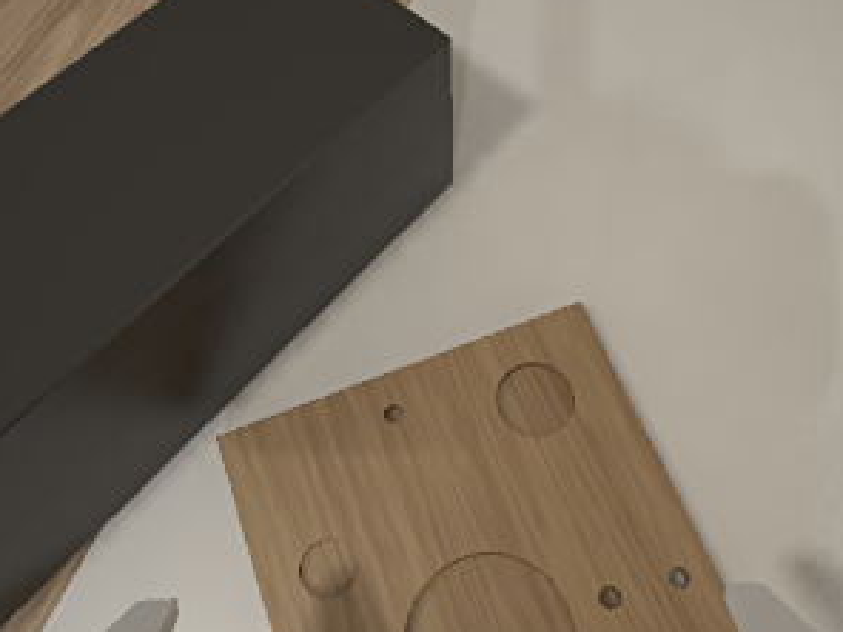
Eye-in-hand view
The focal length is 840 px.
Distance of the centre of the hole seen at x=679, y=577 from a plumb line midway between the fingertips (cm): 6.4 cm
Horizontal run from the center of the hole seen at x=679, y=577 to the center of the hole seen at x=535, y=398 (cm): 6.5 cm
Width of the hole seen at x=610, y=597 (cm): 0.6 cm
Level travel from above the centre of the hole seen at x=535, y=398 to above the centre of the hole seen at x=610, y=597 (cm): 6.1 cm
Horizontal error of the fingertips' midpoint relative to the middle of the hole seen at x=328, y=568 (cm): 3.8 cm
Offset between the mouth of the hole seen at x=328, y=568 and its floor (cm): 0.3 cm
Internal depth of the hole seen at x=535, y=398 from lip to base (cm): 0.5 cm
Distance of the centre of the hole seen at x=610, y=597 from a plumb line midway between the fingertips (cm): 4.3 cm
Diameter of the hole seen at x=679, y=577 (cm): 0.6 cm
